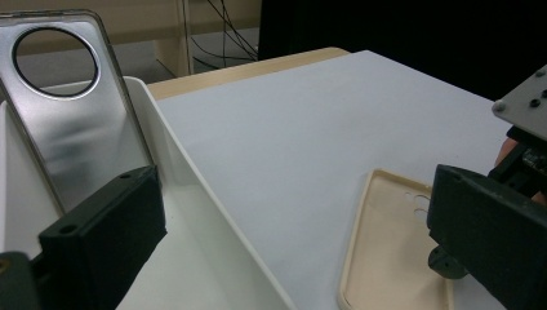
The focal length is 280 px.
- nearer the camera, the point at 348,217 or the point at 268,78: point at 348,217
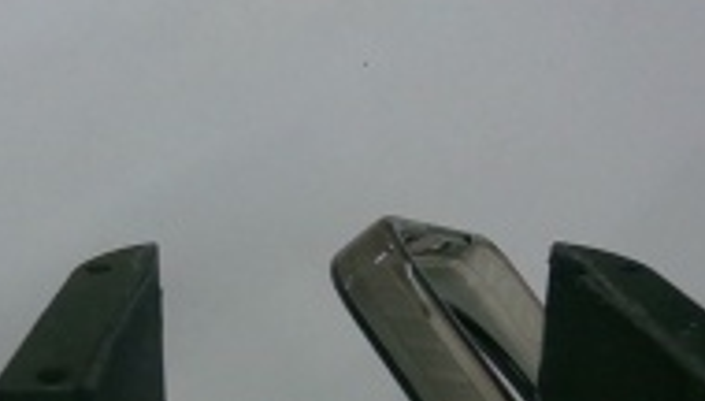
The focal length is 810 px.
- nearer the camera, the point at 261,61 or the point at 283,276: point at 283,276
